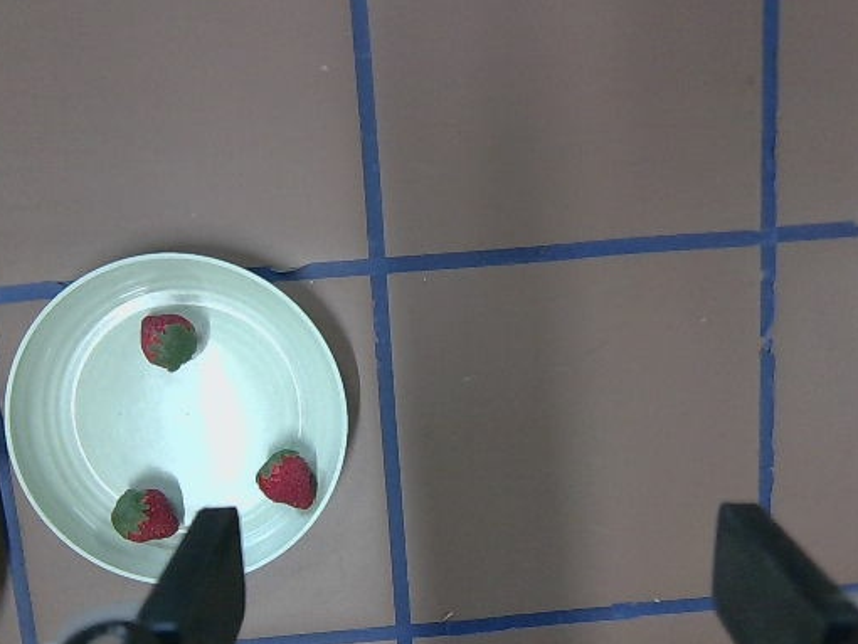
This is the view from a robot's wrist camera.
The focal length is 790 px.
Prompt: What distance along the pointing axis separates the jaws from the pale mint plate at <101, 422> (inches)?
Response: Around 11.7in forward.

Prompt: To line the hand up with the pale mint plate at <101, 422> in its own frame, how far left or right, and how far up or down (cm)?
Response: It's 21.0cm left and 8.0cm down.

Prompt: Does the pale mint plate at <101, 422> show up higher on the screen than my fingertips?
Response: Yes.

